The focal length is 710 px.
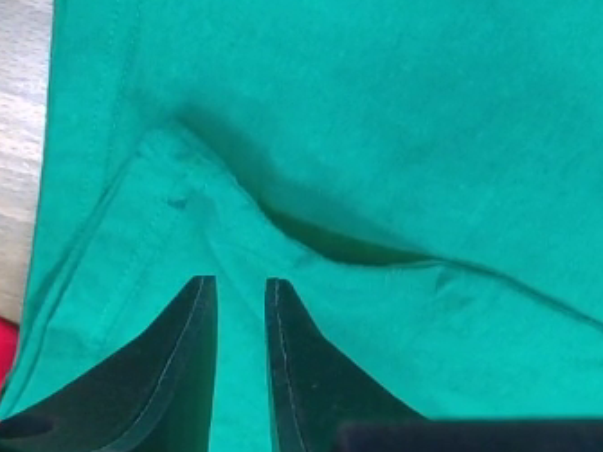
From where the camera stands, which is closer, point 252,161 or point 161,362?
point 161,362

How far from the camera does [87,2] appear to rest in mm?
198

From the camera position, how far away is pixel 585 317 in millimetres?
238

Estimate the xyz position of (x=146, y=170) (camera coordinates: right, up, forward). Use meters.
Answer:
(-0.048, 0.017, 0.218)

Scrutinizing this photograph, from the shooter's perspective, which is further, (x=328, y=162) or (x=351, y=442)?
(x=328, y=162)

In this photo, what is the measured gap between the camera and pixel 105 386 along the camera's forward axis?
0.088 m

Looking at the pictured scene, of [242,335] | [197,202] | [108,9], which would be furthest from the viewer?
[242,335]

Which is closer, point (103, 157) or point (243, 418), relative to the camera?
point (103, 157)

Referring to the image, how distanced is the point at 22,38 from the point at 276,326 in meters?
0.139

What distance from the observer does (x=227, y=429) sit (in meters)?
0.259

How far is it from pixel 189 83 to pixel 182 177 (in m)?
0.029

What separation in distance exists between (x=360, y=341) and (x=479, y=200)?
2.45 inches

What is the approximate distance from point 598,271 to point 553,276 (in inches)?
0.55

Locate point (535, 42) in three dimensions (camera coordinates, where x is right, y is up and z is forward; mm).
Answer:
(66, 52, 200)

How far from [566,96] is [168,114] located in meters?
0.117

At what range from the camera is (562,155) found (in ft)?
0.701

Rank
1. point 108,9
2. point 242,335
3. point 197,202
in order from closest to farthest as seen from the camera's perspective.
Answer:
1. point 108,9
2. point 197,202
3. point 242,335

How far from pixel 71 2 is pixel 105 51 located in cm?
1.6

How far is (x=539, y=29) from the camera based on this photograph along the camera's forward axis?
198 mm

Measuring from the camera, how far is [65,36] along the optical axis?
0.202m

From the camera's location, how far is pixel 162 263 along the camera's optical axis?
0.231m

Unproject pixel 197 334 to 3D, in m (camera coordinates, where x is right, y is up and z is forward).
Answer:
(-0.016, -0.017, 0.110)

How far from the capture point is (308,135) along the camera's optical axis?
0.702ft
